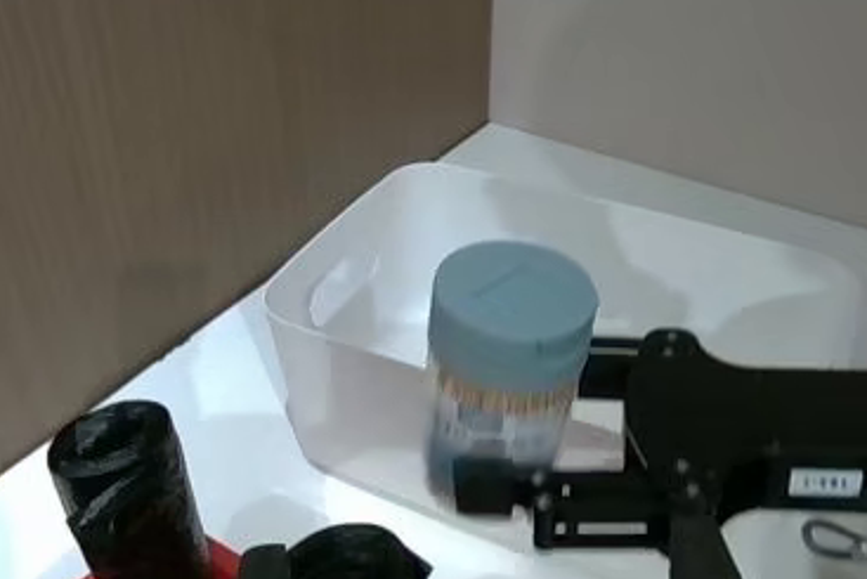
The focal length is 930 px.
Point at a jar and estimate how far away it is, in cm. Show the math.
Position in the image: (516, 306)
Endpoints: (509, 458), (514, 241)
Size in the image = √((514 − 509)² + (458 − 241)²) = 217 px
Actual size ≈ 6.8 cm
Depth = focal length × actual size / size in the image = 930 × 6.8 / 217 = 29.1 cm
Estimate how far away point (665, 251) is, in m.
0.590
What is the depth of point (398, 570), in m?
0.306
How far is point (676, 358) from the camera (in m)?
0.315
